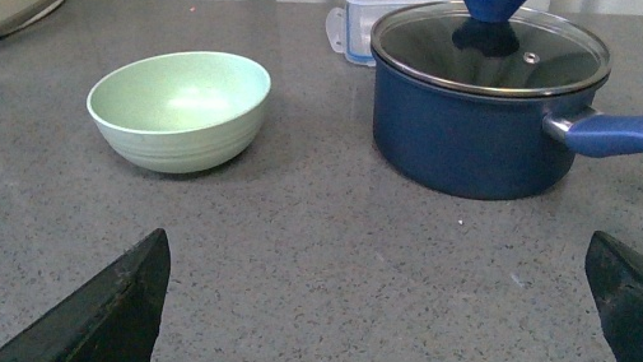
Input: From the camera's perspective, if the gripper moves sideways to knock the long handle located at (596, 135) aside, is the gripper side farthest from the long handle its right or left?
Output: left
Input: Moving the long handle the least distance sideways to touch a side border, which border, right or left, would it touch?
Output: right
